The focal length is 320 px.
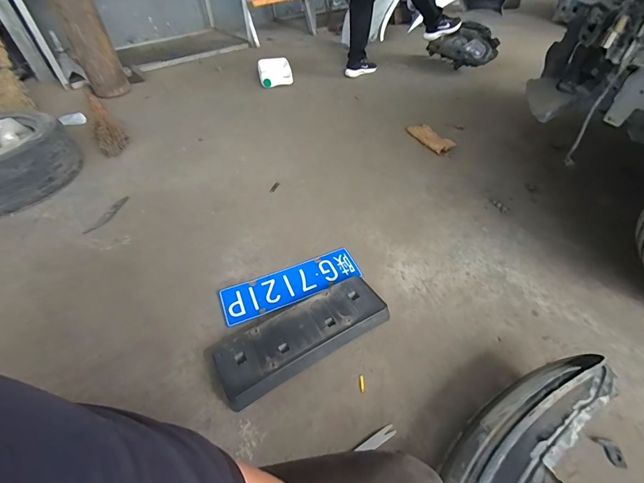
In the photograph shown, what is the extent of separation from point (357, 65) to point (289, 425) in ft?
7.134

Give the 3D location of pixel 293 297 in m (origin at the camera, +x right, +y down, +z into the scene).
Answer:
(-0.087, 0.170, 0.983)

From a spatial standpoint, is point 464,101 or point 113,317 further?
point 464,101

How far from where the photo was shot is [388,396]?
2.557 feet

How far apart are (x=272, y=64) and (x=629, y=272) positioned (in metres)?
2.150

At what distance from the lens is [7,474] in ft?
0.388

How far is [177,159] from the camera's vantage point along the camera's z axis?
5.397 feet

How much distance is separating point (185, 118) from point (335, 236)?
1.322 meters

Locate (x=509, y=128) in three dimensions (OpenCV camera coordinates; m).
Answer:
(0.952, -0.575, 1.637)

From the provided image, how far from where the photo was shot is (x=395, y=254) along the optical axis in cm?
108.3

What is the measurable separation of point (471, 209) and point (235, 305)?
3.043 feet

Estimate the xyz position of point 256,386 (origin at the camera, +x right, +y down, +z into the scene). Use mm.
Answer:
(-155, 341, 762)

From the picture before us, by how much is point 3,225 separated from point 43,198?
0.551 feet

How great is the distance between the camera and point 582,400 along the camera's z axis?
24.07 inches

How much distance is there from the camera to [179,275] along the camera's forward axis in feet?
3.489

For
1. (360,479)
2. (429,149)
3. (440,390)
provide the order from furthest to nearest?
(429,149) → (440,390) → (360,479)

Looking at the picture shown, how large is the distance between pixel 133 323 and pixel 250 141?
1.052 meters

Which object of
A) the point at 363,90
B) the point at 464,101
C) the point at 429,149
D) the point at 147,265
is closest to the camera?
the point at 147,265

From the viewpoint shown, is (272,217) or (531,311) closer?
(531,311)

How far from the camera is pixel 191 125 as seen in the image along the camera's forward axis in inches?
71.27

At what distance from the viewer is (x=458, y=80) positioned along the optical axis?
6.640 ft

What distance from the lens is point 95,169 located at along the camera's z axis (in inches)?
58.31

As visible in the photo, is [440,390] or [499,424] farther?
[440,390]
